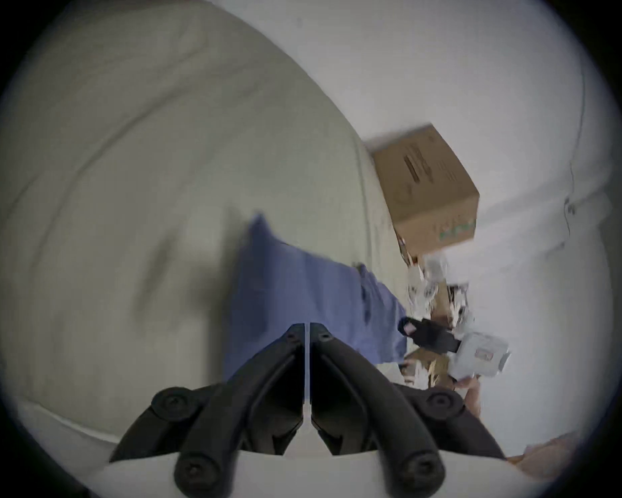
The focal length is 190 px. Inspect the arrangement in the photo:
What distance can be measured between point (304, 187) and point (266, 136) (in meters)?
0.102

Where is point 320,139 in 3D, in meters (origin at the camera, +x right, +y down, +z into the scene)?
(0.025, -0.281, 0.437)

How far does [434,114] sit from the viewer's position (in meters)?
0.837

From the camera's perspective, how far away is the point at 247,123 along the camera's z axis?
22.8cm

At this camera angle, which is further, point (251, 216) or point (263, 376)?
point (251, 216)

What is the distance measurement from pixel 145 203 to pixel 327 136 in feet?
1.698

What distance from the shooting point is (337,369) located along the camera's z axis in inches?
2.62

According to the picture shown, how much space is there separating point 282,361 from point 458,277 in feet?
9.640

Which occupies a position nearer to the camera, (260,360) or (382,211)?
(260,360)

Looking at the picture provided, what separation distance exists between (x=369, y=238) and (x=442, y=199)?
0.608 meters

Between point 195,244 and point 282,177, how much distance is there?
0.166 m

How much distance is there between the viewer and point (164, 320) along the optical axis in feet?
0.326

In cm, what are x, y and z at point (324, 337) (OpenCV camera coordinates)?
(0.7, 4.4, 8.8)

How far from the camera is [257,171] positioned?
220mm

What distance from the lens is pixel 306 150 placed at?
350 millimetres

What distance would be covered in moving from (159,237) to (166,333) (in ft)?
0.226

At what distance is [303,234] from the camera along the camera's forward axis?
258mm

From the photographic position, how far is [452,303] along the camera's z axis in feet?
6.401

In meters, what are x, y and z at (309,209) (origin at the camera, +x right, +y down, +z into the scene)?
(-0.002, -0.062, 0.291)

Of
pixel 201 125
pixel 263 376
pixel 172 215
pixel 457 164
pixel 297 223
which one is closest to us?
pixel 263 376

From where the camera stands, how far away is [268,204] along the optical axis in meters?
0.220

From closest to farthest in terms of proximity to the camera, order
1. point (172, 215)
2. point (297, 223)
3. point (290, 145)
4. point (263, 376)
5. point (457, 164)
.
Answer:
1. point (263, 376)
2. point (172, 215)
3. point (297, 223)
4. point (290, 145)
5. point (457, 164)

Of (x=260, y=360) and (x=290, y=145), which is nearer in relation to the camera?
(x=260, y=360)
